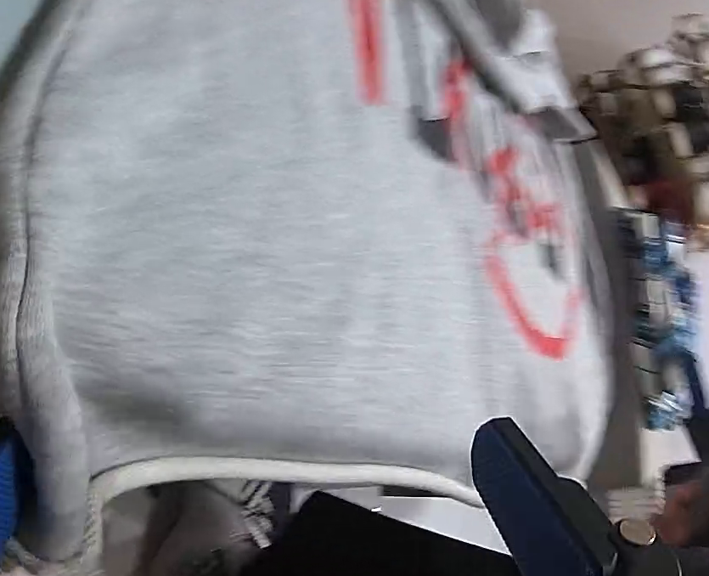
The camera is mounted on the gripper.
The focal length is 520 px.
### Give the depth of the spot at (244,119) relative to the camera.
6.1 in.

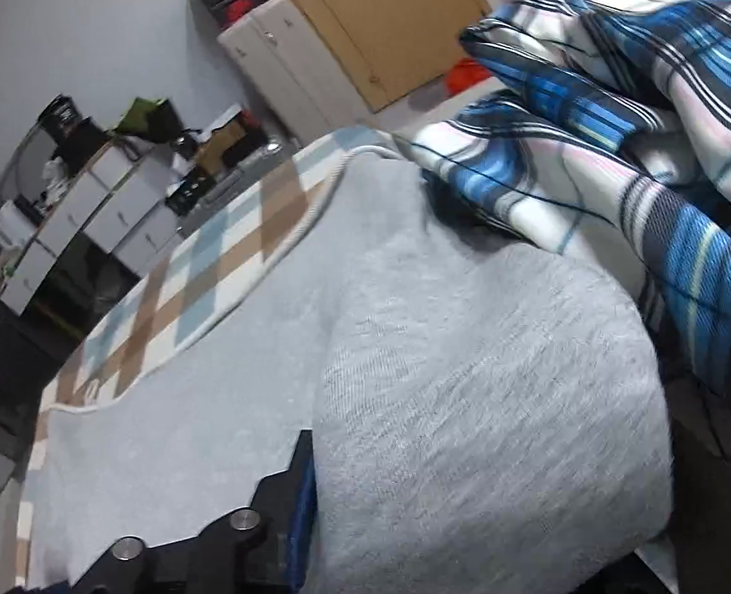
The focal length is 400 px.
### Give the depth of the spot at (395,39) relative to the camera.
64.4 in.

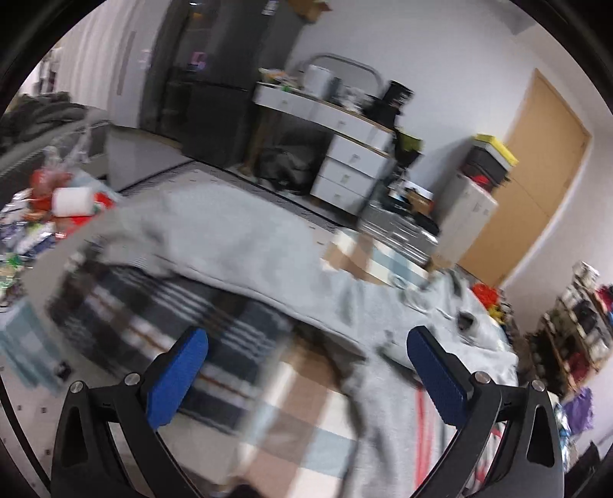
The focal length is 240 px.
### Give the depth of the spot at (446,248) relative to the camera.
53.1 in.

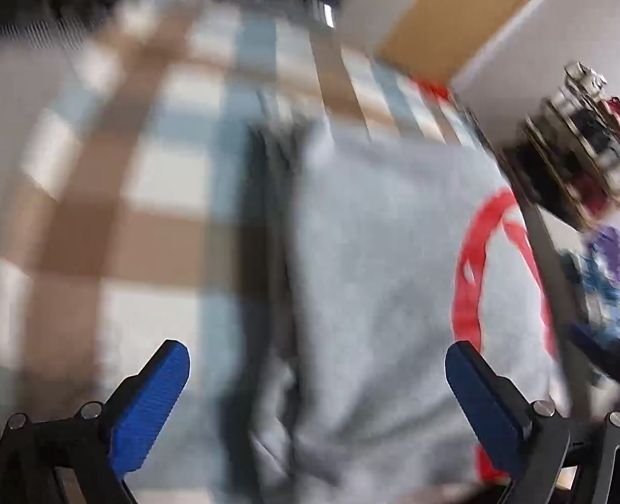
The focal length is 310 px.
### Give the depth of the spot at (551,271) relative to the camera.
14.1 in.

